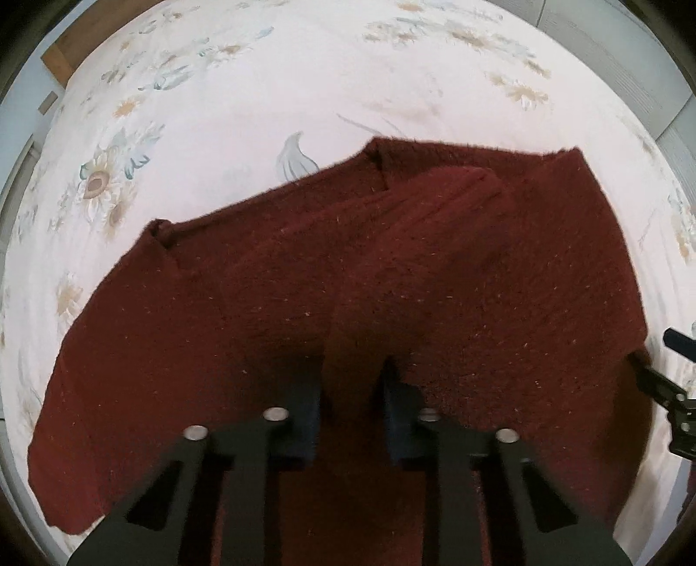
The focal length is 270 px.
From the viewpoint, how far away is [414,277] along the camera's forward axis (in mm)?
107

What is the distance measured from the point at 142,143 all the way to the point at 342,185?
0.24 m

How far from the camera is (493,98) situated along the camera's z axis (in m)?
0.17

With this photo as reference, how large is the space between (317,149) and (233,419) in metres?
0.17

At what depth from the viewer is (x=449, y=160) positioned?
14.2 centimetres

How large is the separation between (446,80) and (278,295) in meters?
0.23

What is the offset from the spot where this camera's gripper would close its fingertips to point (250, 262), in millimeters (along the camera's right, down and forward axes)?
(-51, -51, 3)

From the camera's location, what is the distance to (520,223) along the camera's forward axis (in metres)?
0.13

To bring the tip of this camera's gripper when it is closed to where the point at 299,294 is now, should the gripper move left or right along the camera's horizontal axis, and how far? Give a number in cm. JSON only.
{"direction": "left", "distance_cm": 2.3}

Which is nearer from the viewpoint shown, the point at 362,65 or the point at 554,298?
the point at 554,298

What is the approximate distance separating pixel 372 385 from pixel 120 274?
6.95 inches

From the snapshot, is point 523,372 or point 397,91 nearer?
point 523,372

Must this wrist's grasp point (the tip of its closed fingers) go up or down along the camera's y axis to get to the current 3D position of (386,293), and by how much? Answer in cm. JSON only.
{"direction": "up", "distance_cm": 3.5}

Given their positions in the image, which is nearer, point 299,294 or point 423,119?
point 299,294

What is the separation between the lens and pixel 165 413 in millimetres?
113

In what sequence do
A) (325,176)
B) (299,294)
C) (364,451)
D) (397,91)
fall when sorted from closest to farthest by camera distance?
1. (364,451)
2. (299,294)
3. (325,176)
4. (397,91)

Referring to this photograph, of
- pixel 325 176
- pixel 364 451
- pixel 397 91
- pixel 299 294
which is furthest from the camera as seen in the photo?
pixel 397 91

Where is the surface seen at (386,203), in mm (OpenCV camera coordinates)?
(19, -46, 132)

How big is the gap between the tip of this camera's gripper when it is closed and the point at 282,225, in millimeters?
81

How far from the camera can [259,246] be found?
0.14 metres

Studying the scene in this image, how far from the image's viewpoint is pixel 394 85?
0.17m

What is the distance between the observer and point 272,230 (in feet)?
0.46

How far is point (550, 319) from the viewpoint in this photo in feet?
0.39

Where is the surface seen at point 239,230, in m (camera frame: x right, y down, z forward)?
(-0.063, -0.036, 0.143)

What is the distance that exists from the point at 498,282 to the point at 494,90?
0.20 meters

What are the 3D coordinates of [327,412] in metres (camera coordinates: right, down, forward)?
(-0.009, 0.051, 0.106)

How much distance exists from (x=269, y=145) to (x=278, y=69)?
0.13m
